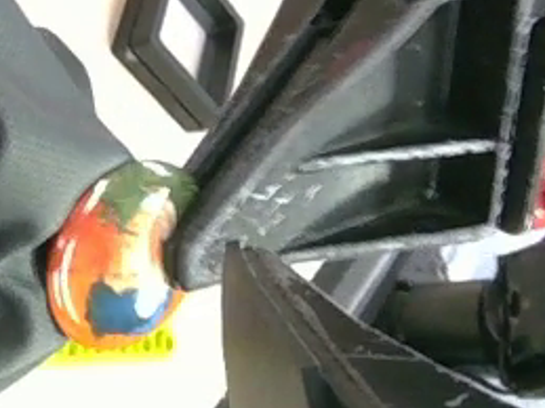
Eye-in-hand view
(1) Along the viewing direction, how far away is pixel (x=217, y=15), in centimetres? No need to be exact. Reply in plain English.
Solution: That's 47 cm.
(2) Which of pixel (x=26, y=261) and pixel (x=348, y=276) is the camera farther from? Reply in plain English.
Solution: Pixel (x=348, y=276) is further.
(3) what depth is pixel (x=413, y=19) at
Give it in centimetres. No need to be exact. Reply in plain English.
Solution: About 20 cm from the camera.
